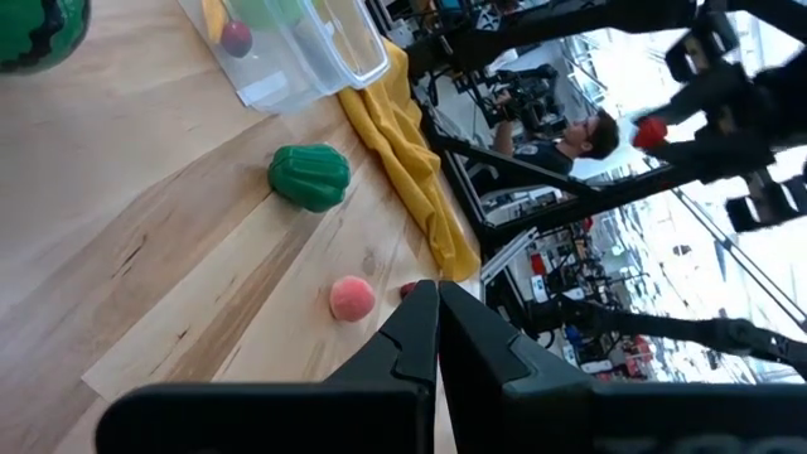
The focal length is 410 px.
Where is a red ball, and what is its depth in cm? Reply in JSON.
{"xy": [351, 294], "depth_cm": 30.1}
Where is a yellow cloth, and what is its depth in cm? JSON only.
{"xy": [382, 109], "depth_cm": 50.7}
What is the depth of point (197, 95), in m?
0.250
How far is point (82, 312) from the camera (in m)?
0.157
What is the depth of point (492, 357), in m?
0.065
